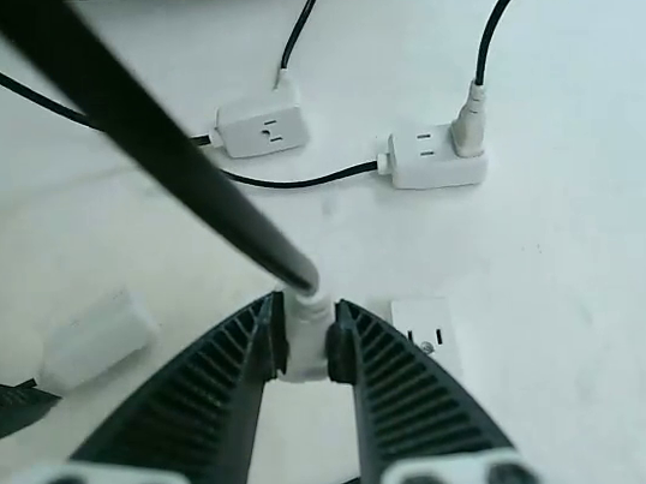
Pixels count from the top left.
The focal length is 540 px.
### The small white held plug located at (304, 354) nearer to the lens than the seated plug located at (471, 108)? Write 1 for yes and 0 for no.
1

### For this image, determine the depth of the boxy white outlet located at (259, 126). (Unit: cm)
30.3 cm.

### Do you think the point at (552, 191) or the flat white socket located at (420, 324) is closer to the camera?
The flat white socket located at (420, 324) is closest.

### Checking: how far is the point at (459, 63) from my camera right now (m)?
It's 0.337 m away.

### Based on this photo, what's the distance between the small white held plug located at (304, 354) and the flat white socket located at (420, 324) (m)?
They're about 0.118 m apart.

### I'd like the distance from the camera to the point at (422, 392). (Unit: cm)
Estimated at 9.8 cm.

